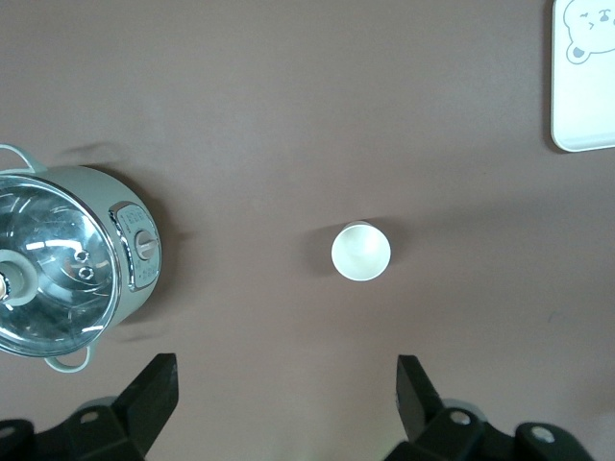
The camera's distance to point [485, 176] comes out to 54.4 centimeters.
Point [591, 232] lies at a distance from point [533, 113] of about 20.2 centimeters.
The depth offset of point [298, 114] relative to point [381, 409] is -9.8 centimeters.
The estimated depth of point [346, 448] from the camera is 65.6 centimeters.
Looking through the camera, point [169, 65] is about 53.2 centimeters away.
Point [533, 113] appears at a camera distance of 52.1 centimeters.
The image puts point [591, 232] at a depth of 55.4 centimeters.
